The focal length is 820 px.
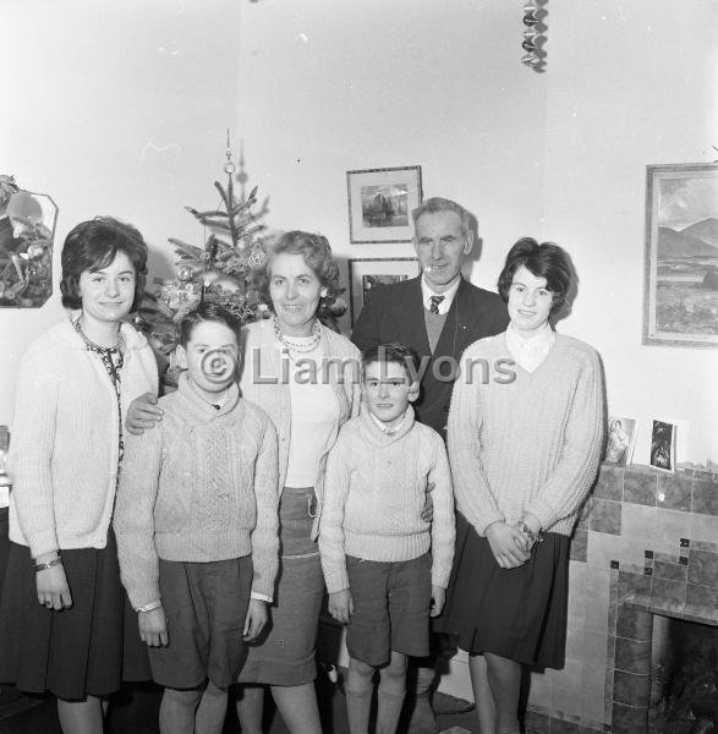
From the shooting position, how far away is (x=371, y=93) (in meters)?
3.57

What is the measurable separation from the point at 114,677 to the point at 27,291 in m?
1.31

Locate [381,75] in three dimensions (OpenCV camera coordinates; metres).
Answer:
(0.09, -1.25, 3.53)

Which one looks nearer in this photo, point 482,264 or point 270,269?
point 270,269

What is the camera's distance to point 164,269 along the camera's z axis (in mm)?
3578

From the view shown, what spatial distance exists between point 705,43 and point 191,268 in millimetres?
1953

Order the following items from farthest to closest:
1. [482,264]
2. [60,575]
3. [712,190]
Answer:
1. [482,264]
2. [712,190]
3. [60,575]

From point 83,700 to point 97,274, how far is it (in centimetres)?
115

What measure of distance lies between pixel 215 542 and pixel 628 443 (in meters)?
1.43

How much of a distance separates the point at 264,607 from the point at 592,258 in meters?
1.58

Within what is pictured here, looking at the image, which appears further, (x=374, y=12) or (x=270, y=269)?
(x=374, y=12)

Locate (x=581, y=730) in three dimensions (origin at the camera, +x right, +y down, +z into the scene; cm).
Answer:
(77, 126, 284)

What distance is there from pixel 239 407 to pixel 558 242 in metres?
1.32

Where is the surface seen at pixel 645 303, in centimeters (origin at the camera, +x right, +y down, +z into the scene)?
(95, -21, 273)

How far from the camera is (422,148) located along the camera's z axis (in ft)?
11.2

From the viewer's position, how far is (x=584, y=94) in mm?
2779

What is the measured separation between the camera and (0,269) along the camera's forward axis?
8.82ft

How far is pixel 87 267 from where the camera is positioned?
7.13 feet

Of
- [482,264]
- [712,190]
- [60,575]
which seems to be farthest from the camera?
[482,264]

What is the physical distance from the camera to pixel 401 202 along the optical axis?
3.49 metres

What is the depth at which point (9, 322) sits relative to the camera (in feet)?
9.00

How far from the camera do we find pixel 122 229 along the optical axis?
2.25 m
